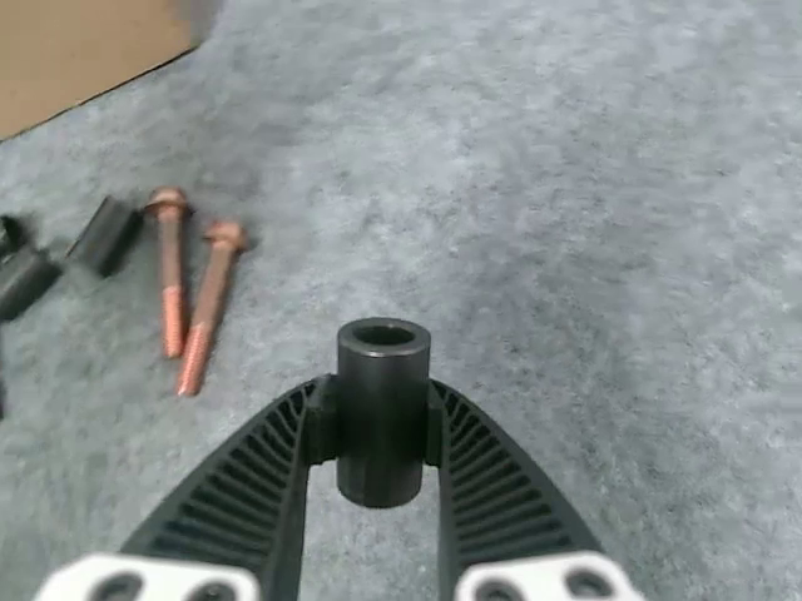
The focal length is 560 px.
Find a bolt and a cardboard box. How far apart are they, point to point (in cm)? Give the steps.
Bolt: at (227, 234), depth ≈ 23.8 cm
Cardboard box: at (68, 50), depth ≈ 25.9 cm
Gap in the image plane ≈ 11.9 cm
Depth gap = 25.9 − 23.8 = 2.1 cm
Distance = √(gap in the image plane² + depth gap²) = √(11.9² + 2.1²) = 12.1 cm
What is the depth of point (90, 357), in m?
0.245
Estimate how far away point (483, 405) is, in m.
0.219
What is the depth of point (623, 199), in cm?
23.6
